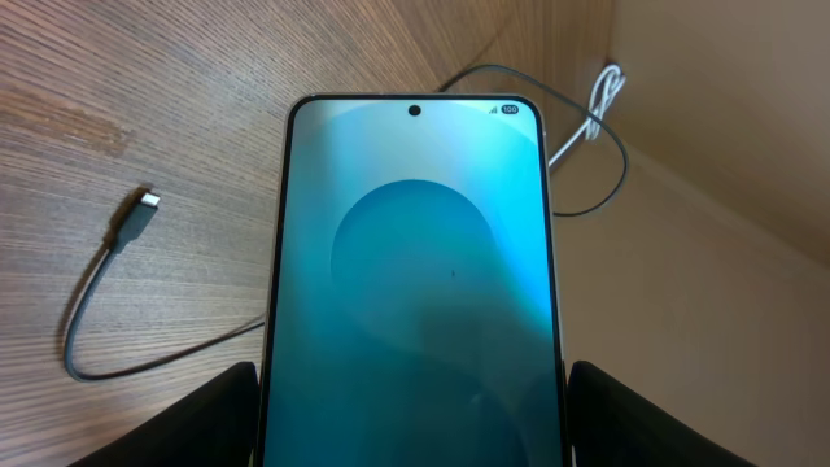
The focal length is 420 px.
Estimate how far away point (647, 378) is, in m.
0.77
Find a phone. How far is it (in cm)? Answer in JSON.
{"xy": [413, 369], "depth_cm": 9.0}
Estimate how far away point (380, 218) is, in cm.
9.5
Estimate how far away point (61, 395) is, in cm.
28.1
